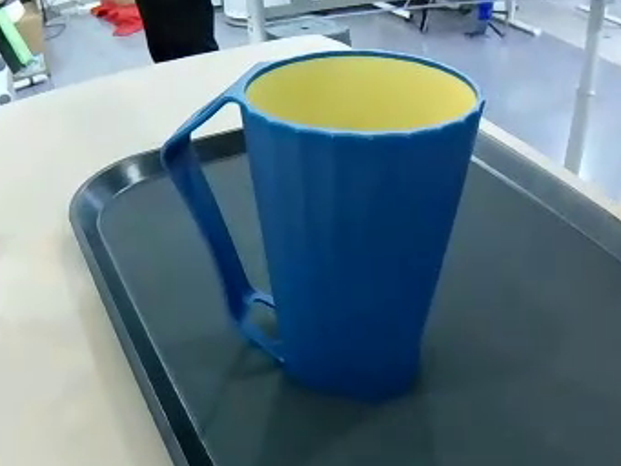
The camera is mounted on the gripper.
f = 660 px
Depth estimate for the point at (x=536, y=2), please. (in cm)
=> About 433.5 centimetres
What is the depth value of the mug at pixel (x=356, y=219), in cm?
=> About 20.1 centimetres
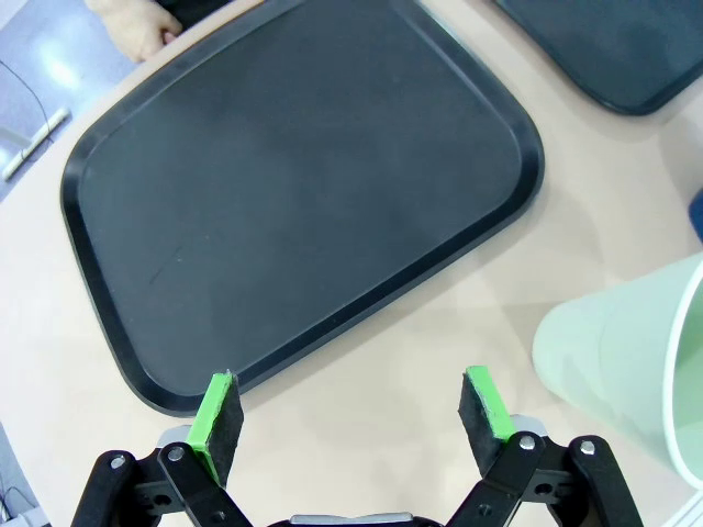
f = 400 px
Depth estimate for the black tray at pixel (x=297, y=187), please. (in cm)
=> About 26.9 centimetres
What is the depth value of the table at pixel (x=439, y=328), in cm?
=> About 25.0 centimetres
